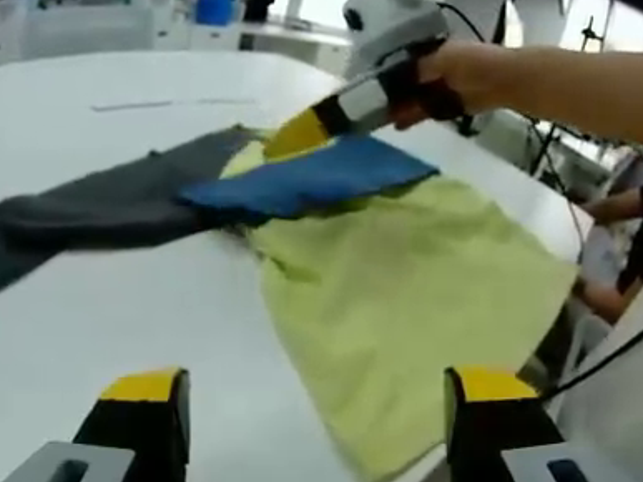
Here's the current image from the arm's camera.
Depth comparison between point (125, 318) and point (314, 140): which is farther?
point (314, 140)
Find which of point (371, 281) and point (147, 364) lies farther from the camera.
point (371, 281)
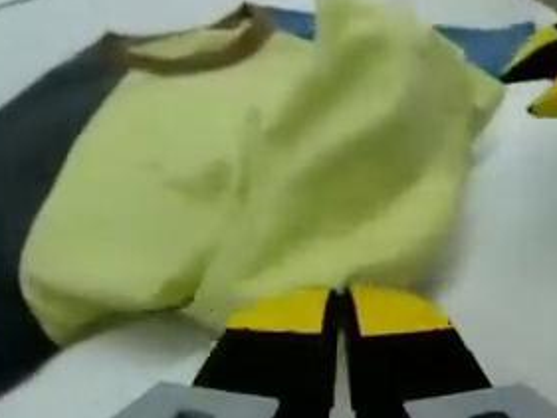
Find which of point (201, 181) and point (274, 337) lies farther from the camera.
point (201, 181)
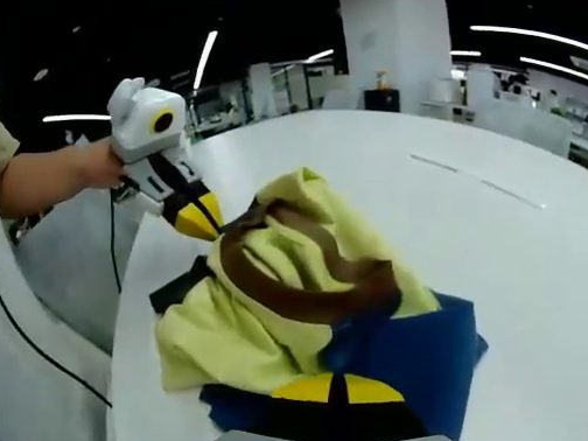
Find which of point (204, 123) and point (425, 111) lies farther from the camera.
point (204, 123)
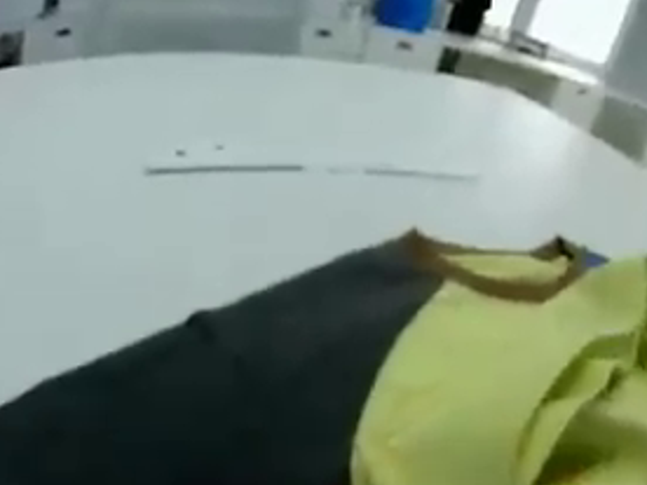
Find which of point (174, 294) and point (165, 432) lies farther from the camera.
point (174, 294)
